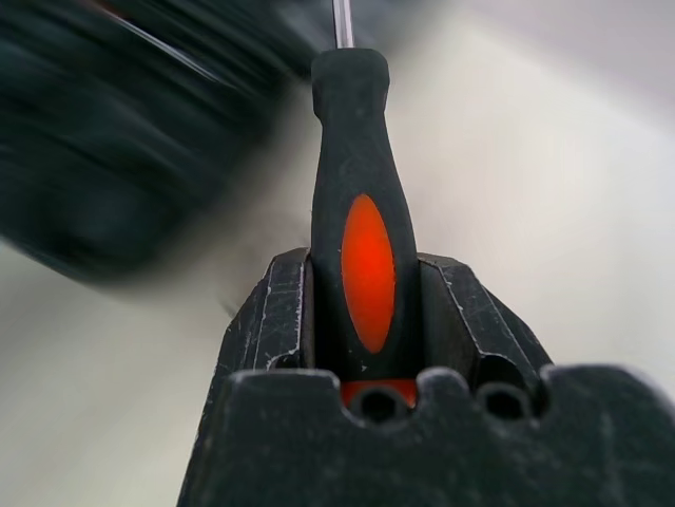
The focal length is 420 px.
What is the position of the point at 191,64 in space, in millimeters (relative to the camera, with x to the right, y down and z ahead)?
(-71, -92, 205)

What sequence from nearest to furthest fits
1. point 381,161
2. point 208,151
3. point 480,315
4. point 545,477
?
point 545,477 → point 480,315 → point 381,161 → point 208,151

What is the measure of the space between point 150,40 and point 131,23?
0.015 meters

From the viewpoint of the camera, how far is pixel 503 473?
1.83 inches

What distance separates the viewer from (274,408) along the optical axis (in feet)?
0.187

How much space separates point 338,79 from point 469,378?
7.3 cm

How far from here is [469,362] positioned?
0.064m

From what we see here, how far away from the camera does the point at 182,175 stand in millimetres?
173

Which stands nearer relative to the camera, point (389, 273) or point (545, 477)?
point (545, 477)

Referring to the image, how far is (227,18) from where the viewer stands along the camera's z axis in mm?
209

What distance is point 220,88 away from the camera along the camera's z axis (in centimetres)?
20.4

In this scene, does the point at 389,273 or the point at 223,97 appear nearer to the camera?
the point at 389,273

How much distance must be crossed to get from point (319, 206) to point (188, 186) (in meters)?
0.098

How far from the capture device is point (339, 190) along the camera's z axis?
9.0 centimetres

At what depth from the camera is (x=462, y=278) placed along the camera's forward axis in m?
0.077

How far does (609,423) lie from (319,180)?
2.70 inches

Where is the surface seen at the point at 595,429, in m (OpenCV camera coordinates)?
(0.032, 0.022, 0.051)

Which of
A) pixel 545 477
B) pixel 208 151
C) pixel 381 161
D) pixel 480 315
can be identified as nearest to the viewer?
pixel 545 477

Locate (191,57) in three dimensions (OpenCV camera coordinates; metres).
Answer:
(-0.071, -0.096, 0.206)

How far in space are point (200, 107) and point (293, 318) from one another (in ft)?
0.540

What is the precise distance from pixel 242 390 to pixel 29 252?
14.0 cm

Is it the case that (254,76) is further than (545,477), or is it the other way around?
(254,76)

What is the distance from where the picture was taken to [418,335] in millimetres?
86
